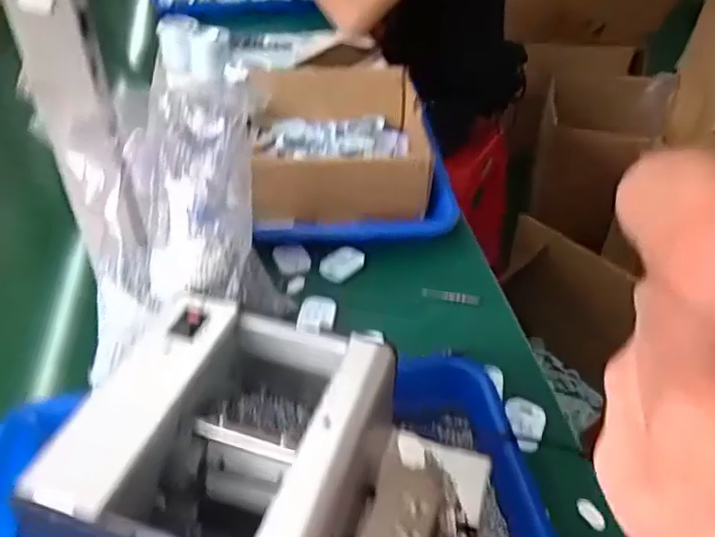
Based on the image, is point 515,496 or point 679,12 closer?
point 515,496

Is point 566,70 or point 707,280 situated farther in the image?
point 566,70

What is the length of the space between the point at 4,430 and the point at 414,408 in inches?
10.51

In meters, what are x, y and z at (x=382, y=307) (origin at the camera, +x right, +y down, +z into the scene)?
(0.021, 0.033, 0.536)

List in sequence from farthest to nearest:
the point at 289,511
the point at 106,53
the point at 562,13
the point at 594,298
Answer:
1. the point at 106,53
2. the point at 562,13
3. the point at 594,298
4. the point at 289,511

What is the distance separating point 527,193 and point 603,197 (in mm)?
197

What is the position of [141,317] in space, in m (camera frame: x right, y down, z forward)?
(-0.153, 0.035, 0.437)

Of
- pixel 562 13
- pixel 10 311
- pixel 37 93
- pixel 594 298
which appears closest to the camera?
pixel 37 93

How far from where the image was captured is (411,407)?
0.439m

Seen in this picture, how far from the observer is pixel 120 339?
43.6 centimetres

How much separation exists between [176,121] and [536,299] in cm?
78.1

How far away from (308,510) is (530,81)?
193.1 centimetres

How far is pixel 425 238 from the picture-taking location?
0.579m

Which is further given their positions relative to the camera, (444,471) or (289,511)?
(444,471)

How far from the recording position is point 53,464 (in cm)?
26.1

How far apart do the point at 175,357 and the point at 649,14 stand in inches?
73.86

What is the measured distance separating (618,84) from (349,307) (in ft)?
5.897

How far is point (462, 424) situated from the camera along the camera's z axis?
16.84 inches

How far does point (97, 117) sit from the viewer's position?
1.311 feet

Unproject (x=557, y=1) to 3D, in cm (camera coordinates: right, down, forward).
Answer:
(55.2, -73.7, 172.4)

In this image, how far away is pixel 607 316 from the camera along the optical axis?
40.20 inches

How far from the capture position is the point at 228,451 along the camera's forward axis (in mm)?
287

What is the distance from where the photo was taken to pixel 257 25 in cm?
106.9
